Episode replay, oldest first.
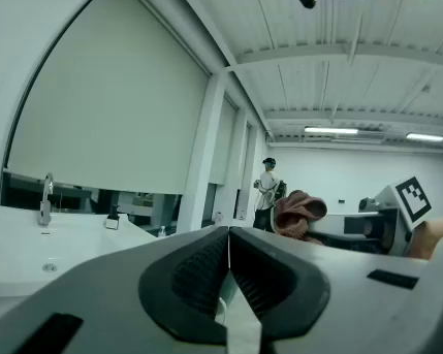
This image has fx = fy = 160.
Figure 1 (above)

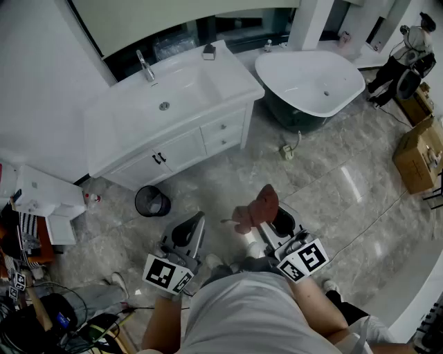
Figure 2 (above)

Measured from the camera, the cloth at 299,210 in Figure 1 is 0.19 meters away.
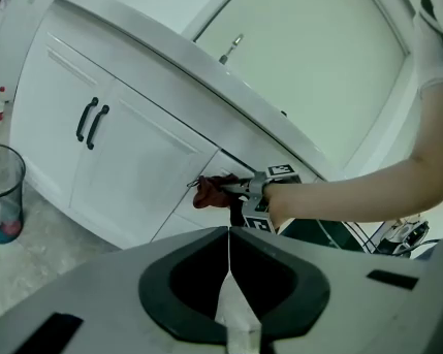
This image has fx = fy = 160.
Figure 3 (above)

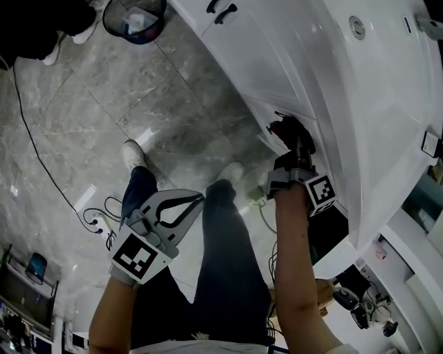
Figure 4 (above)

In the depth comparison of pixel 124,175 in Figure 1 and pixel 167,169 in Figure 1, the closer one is pixel 124,175 in Figure 1.
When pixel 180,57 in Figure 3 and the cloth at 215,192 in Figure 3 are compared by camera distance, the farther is the cloth at 215,192 in Figure 3.
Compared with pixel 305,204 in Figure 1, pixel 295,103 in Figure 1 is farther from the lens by 2.59 meters.
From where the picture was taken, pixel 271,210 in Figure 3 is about 0.28 meters away.
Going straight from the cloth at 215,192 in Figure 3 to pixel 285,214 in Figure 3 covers 0.17 meters.
